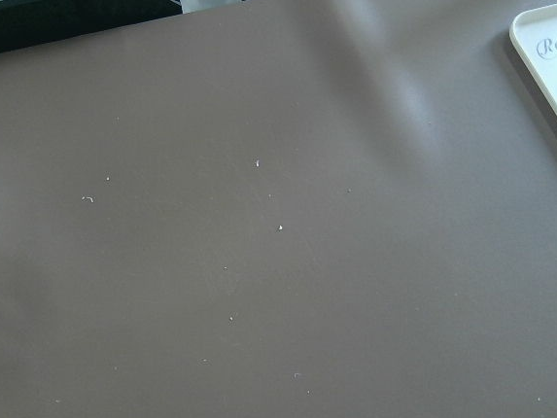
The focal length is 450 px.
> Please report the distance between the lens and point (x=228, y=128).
About 468mm.
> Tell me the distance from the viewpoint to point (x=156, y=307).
398mm, roughly.
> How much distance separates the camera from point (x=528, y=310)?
Estimated at 426mm.
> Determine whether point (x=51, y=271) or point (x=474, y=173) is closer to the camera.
Pretty sure it's point (x=51, y=271).
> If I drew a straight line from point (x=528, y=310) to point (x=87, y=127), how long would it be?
They're about 463mm apart.
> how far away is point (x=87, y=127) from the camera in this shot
455mm, roughly.
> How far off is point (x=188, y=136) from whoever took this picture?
It's about 461mm away.
